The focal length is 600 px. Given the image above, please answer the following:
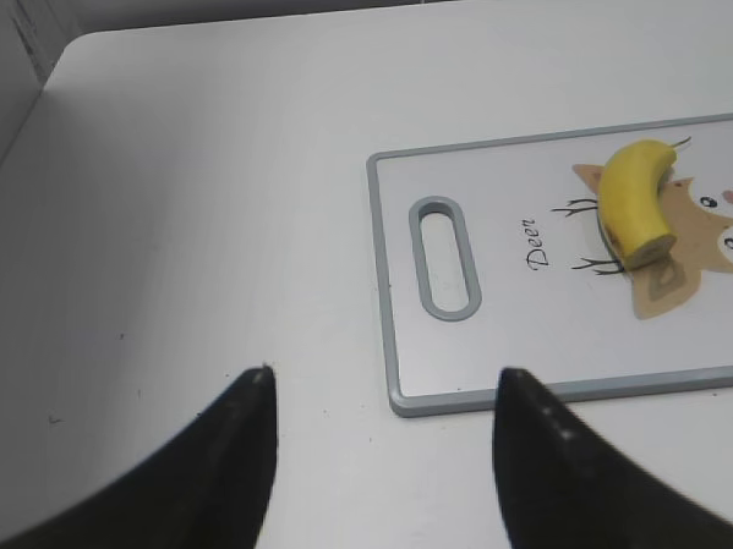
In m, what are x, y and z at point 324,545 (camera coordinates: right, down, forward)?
(-0.021, 0.135, 0.308)

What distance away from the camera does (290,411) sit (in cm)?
35.2

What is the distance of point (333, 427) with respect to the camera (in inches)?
13.55

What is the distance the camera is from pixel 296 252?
423 mm

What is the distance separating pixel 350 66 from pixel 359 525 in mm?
401

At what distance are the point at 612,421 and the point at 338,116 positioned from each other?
0.32m

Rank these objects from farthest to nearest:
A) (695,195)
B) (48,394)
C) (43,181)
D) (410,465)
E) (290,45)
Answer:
1. (290,45)
2. (43,181)
3. (695,195)
4. (48,394)
5. (410,465)

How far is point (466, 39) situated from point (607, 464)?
0.55 metres

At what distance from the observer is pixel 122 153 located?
0.50 metres

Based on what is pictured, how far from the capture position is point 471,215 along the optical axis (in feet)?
1.40

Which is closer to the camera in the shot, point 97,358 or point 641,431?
point 641,431

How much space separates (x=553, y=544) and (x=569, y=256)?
13.03 inches

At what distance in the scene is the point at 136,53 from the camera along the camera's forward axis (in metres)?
0.59

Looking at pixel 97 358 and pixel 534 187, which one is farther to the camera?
pixel 534 187

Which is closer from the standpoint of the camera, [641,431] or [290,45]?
[641,431]

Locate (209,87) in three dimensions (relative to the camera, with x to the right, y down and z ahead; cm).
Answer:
(-14.4, -17.2, 55.0)

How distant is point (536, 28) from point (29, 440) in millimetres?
528

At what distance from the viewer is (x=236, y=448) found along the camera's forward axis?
0.09 metres

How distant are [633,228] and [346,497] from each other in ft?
0.77

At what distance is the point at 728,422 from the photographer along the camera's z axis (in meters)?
0.33

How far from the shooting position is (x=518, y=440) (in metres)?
0.10

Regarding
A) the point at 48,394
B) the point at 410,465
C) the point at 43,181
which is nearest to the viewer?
the point at 410,465

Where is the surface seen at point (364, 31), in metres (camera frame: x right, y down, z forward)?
(-0.002, -0.240, 0.587)
